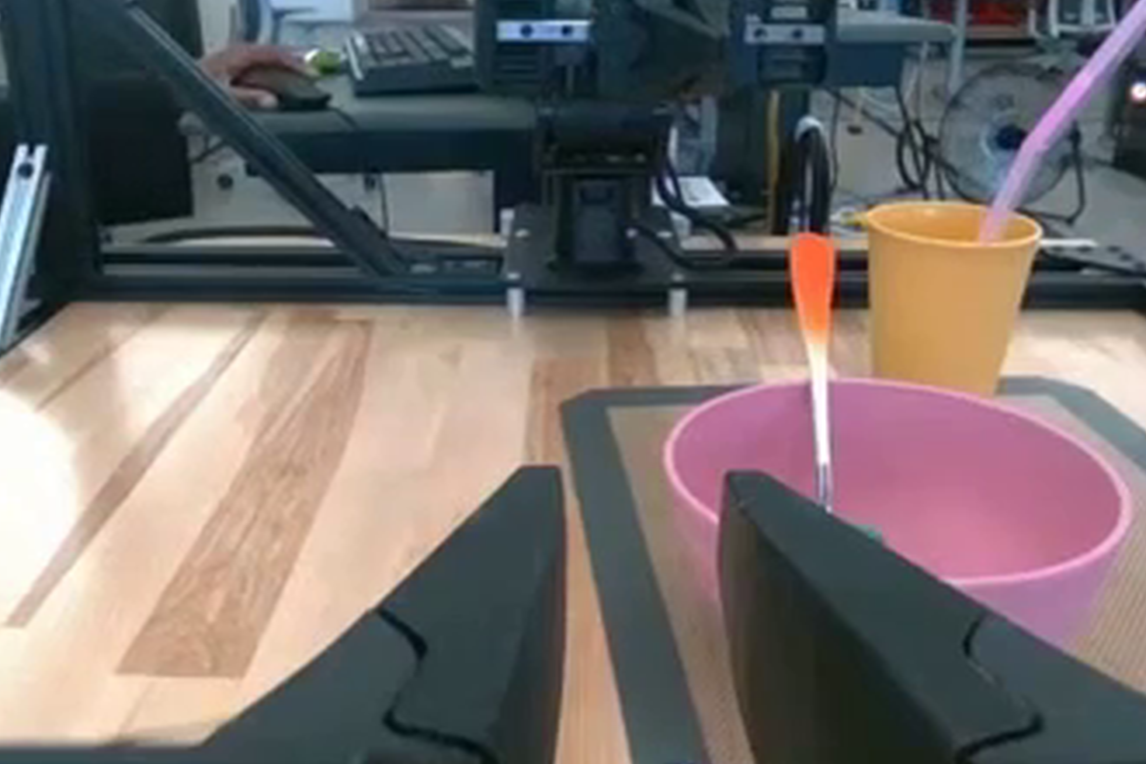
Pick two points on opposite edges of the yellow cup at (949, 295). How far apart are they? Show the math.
Real size ≈ 7.0 cm
Edges: (869, 282), (1020, 307)
Size in pixels = √((1020 - 869)² + (307 - 282)²) = 153 px
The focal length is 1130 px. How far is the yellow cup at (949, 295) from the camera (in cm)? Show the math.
Distance = focal length × real size / size in pixels = 1130 × 7.0 / 153 = 51.7 cm
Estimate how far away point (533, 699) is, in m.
0.075
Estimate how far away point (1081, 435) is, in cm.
56.9
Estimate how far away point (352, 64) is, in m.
1.290
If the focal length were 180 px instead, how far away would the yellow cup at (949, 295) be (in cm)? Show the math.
Distance = focal length × real size / size in pixels = 180 × 7.0 / 153 = 8.2 cm
